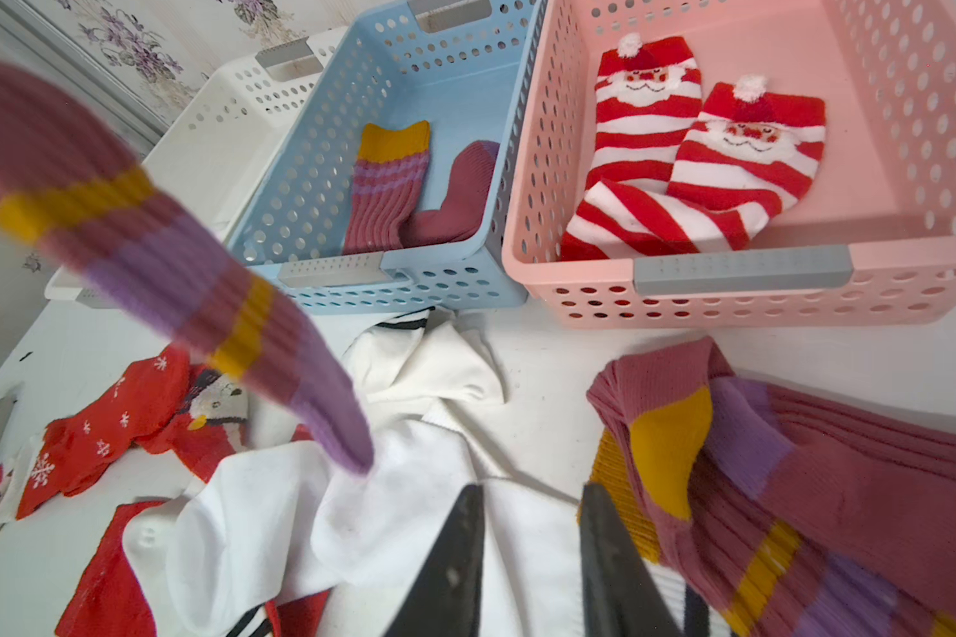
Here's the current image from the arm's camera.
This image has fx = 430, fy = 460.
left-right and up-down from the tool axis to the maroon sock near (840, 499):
118 millimeters right; 60 millimeters down.
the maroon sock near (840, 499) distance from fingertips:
140 millimeters.
